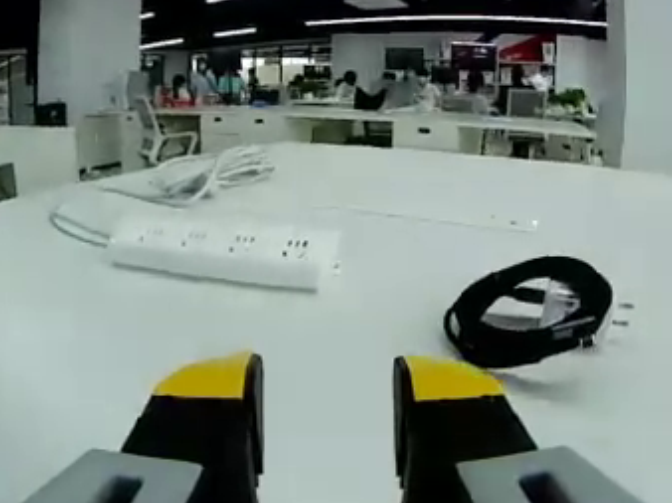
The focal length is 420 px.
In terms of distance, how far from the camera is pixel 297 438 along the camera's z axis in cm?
18.7

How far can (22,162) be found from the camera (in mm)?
1667

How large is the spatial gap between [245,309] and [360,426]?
0.457 ft

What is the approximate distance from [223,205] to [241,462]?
0.52 meters

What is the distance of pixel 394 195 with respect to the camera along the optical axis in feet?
2.01

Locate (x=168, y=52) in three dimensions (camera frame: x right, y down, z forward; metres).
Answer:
(-2.334, -2.664, 4.969)

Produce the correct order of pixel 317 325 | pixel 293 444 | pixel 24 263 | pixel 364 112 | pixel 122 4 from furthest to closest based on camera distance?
1. pixel 122 4
2. pixel 364 112
3. pixel 24 263
4. pixel 317 325
5. pixel 293 444

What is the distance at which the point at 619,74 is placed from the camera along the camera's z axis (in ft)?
6.92

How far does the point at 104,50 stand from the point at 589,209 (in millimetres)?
5561

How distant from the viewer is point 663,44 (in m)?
1.75

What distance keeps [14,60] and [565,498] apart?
667.2 centimetres

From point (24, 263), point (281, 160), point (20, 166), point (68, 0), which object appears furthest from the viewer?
point (68, 0)

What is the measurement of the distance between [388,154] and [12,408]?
3.128 ft

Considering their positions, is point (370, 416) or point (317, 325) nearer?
point (370, 416)

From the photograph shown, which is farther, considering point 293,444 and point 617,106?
point 617,106

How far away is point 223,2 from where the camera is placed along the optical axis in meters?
4.68

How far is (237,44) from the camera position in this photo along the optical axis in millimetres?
4853

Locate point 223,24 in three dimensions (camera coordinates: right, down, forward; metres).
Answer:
(-1.492, -2.936, 4.791)

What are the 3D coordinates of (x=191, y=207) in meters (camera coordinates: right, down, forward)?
(-0.195, -0.056, 0.545)

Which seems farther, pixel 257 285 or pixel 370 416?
pixel 257 285

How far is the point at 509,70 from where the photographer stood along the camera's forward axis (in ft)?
14.63

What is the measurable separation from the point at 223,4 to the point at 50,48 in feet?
8.03

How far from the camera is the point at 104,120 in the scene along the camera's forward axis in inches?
170.09
